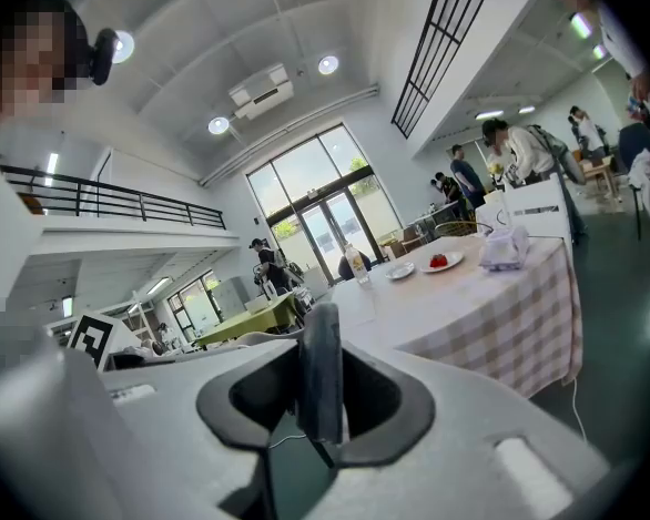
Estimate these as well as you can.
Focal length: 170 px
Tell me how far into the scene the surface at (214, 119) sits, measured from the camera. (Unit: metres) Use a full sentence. Seen from the camera, the surface at (214, 119) lies at a depth of 2.70 meters.
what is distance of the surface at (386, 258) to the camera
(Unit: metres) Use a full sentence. The camera sees the surface at (386, 258) at a depth of 4.43 meters.
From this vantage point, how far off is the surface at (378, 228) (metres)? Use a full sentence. The surface at (378, 228) sits 4.50 meters from the camera.
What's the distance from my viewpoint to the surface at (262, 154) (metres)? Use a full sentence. The photo places the surface at (262, 154) at a depth of 4.31 meters.
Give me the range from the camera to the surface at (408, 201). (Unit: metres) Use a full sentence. The distance from the camera to the surface at (408, 201) is 4.10 meters.
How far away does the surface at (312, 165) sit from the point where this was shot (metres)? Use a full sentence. The camera sees the surface at (312, 165) at a depth of 4.49 meters.
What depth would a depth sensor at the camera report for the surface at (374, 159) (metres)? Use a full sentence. The distance from the camera to the surface at (374, 159) comes out to 4.16 meters.
